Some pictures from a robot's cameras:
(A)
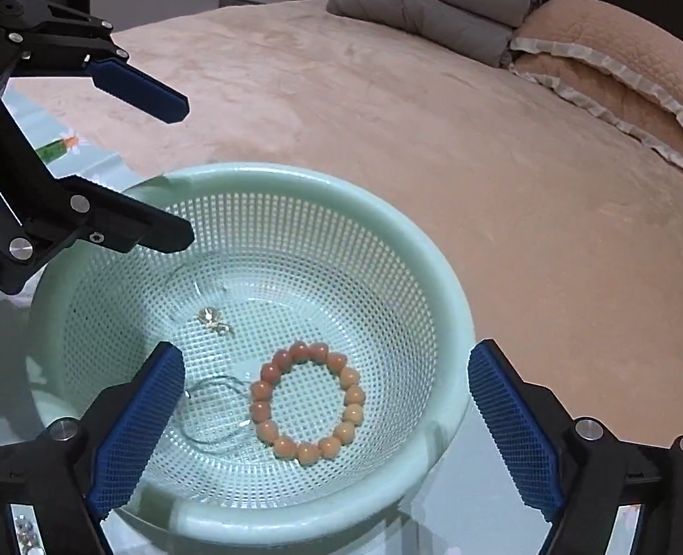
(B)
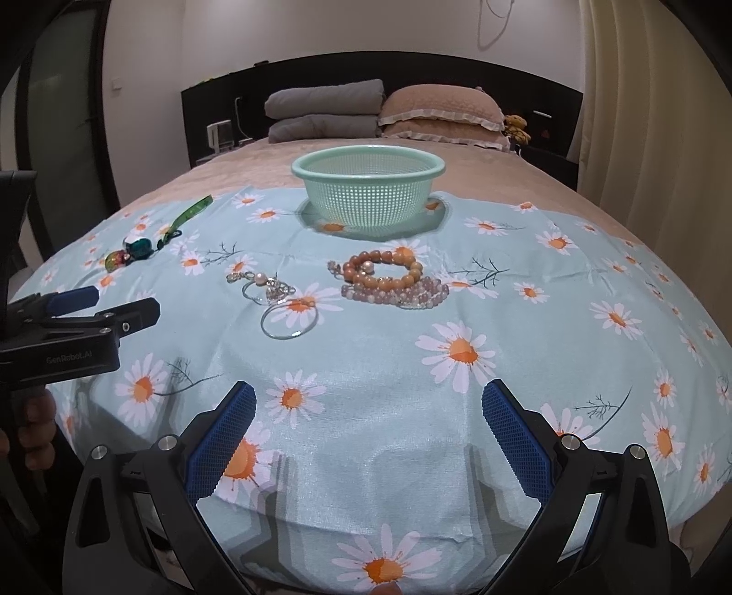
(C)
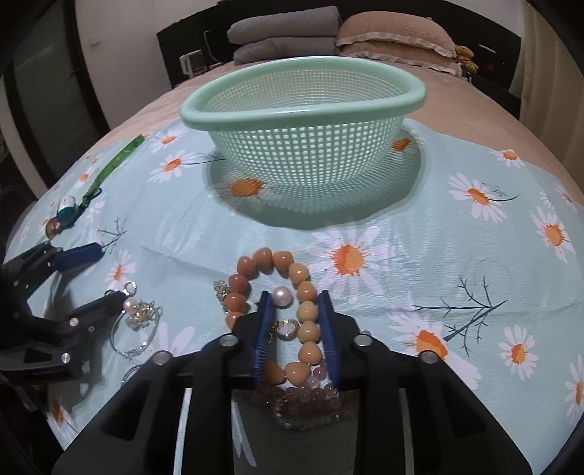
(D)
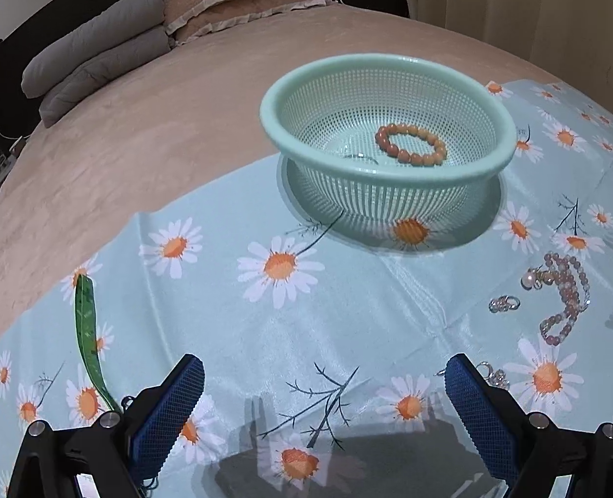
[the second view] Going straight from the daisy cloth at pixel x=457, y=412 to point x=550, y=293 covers 179 millimeters.
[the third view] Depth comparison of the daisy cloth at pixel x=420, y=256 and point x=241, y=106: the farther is point x=241, y=106.
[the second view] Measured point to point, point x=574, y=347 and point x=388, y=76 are 1849 millimeters apart.
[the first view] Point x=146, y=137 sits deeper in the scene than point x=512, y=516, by 186 millimeters.
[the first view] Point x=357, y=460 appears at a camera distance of 195 millimeters.
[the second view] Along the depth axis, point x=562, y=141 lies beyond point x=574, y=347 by 1131 millimeters.
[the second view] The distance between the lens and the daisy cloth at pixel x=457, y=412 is 150 millimeters.
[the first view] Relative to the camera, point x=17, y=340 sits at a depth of 199 millimeters.
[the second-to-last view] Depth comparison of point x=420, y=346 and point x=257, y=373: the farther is point x=420, y=346.
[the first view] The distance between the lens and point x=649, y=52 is 747 millimeters.
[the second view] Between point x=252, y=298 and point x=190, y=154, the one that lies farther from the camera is point x=190, y=154.
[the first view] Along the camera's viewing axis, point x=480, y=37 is 966 millimeters out.
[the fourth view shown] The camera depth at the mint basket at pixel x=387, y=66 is 272 millimeters.
